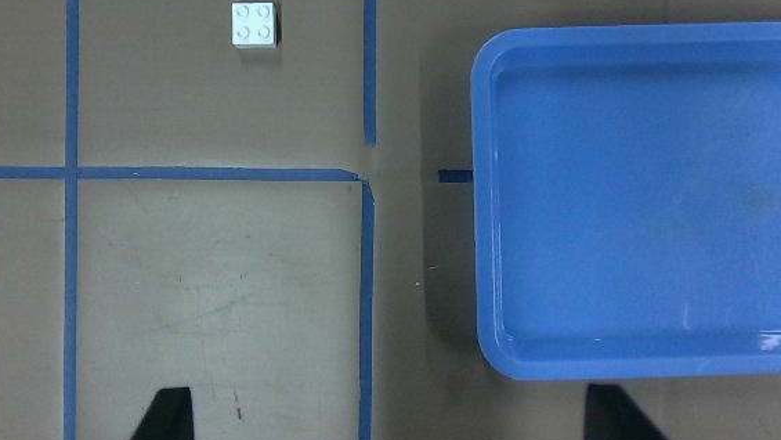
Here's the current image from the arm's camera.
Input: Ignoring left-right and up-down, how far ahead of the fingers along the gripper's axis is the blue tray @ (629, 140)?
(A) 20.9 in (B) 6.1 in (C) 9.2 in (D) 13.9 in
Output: D
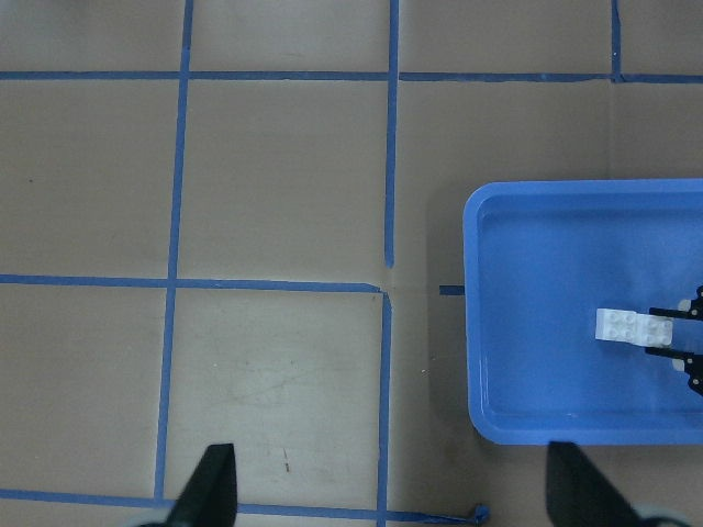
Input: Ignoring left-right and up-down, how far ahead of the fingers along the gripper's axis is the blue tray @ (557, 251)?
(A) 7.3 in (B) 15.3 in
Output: B
